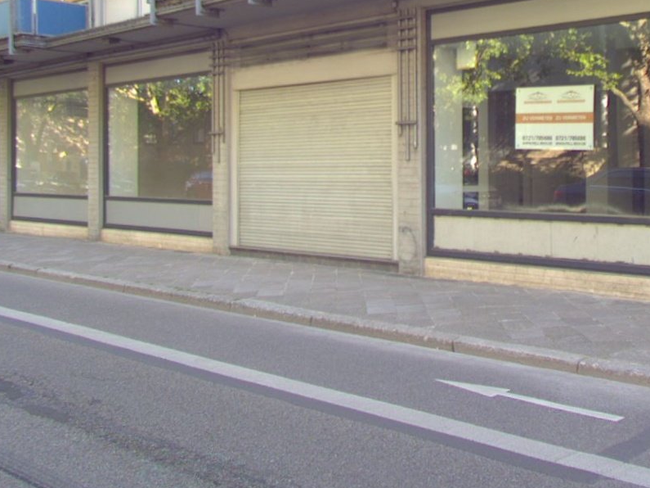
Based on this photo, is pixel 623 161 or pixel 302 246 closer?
pixel 302 246

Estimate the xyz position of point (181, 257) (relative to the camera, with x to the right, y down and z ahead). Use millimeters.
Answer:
(-2336, 192, 13748)

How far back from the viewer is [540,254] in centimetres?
927

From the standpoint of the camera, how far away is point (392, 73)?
10.6 metres

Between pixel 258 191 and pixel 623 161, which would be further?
pixel 623 161

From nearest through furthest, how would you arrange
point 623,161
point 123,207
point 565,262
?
point 565,262 → point 623,161 → point 123,207

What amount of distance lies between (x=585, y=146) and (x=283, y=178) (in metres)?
5.00

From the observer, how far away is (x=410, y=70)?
10.3m

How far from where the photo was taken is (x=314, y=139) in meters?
11.8

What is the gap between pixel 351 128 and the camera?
11.3 meters

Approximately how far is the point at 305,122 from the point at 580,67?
5.49 m

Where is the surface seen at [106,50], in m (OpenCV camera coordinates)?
(-4.06, -3.51, 15.28)

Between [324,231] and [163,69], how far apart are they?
4.82 metres

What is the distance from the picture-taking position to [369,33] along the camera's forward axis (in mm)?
10666

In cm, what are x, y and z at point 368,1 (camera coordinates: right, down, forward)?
(58, -314, 1064)

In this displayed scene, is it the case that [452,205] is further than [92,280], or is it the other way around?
[92,280]

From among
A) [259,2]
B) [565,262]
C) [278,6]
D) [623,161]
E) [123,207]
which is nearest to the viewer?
[565,262]

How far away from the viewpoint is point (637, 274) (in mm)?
8470

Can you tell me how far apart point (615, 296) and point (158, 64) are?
365 inches

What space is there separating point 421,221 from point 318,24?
3228mm

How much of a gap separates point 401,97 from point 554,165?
10.6 metres

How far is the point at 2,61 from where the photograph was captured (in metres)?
16.4

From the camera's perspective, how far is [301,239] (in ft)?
39.9
